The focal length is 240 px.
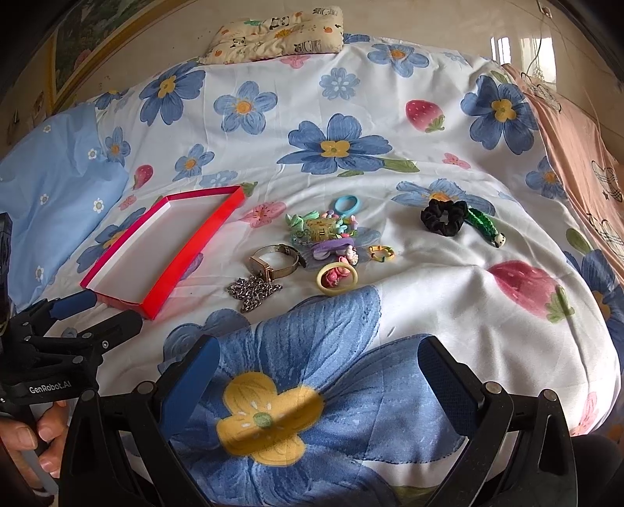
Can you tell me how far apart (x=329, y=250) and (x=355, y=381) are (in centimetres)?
16.0

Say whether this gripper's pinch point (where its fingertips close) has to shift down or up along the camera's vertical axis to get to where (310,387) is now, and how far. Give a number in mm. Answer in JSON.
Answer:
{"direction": "down", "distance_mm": 46}

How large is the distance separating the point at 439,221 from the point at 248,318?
0.253 metres

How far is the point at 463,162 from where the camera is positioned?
0.487m

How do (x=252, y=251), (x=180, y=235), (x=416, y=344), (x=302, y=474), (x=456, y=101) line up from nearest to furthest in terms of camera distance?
1. (x=302, y=474)
2. (x=416, y=344)
3. (x=252, y=251)
4. (x=180, y=235)
5. (x=456, y=101)

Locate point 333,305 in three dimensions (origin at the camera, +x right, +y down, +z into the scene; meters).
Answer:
(0.013, 0.030, 0.184)

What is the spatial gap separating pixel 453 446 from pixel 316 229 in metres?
0.272

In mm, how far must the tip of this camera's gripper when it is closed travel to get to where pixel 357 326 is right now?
57

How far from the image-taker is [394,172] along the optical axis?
45.4 centimetres

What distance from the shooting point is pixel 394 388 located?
141mm

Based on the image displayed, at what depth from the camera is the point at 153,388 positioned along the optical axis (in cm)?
6.2

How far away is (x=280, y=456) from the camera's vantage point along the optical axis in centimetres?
11.6

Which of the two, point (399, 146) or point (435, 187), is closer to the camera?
point (435, 187)

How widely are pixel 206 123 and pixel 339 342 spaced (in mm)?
705

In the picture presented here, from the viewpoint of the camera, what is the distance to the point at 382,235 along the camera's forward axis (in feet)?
0.969

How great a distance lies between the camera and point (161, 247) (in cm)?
34.5

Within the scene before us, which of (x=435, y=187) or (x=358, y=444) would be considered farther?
(x=435, y=187)

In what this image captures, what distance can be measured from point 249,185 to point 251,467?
504 millimetres

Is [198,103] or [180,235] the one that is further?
[198,103]

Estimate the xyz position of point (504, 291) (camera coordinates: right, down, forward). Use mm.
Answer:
(188, 24, 186)

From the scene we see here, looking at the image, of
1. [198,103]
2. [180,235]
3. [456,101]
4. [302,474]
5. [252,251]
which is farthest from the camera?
[198,103]

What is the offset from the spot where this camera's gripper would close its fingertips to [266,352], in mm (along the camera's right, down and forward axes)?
(-38, 26, 37)

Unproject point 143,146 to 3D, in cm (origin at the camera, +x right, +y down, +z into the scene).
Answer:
(-59.9, -41.7, 59.3)

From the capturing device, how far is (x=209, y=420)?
0.133 m

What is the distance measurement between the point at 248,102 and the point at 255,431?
720mm

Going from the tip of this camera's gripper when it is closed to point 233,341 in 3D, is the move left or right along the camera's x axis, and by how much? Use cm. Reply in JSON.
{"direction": "left", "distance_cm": 6.4}

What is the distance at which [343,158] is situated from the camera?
529 mm
